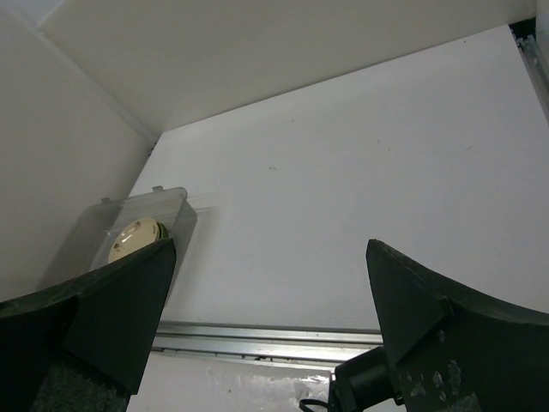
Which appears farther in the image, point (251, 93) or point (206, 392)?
point (251, 93)

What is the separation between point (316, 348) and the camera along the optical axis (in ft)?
1.736

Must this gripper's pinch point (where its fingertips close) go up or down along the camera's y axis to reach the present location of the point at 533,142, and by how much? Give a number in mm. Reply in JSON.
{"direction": "up", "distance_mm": 121}

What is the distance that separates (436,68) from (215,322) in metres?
0.743

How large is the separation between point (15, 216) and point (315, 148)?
0.790 metres

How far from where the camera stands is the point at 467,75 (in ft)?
2.365

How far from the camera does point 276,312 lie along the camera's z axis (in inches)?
23.62

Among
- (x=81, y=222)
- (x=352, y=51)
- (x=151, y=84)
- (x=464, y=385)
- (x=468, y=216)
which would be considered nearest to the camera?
(x=464, y=385)

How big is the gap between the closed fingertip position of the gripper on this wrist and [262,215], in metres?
0.609

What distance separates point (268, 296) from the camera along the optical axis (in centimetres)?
62.6

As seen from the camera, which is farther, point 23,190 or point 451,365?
point 23,190

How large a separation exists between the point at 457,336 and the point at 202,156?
101.0cm

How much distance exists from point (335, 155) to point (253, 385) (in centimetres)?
48.8

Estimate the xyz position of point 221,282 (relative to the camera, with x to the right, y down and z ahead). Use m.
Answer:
(-0.125, 0.164, 0.698)

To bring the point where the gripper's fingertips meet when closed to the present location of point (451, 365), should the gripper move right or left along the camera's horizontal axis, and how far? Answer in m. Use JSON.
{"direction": "right", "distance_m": 0.044}

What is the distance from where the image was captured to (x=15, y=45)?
0.926 meters

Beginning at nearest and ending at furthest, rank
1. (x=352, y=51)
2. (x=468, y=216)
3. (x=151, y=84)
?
(x=468, y=216), (x=352, y=51), (x=151, y=84)

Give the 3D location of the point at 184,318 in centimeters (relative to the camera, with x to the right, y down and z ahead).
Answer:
(-20.0, 23.6, 68.8)

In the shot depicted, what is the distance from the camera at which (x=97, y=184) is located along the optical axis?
3.527 feet

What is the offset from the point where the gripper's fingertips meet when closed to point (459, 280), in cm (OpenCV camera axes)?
(26.7, 9.4, 34.3)

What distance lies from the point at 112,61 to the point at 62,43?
0.497 ft

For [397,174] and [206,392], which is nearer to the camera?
[206,392]

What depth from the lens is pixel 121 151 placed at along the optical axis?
46.20 inches

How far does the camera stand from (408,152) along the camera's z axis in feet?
2.204

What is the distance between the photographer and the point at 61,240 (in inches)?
37.40

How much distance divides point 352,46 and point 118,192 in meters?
0.868

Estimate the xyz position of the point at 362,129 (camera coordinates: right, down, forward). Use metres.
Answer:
(0.184, -0.171, 0.774)
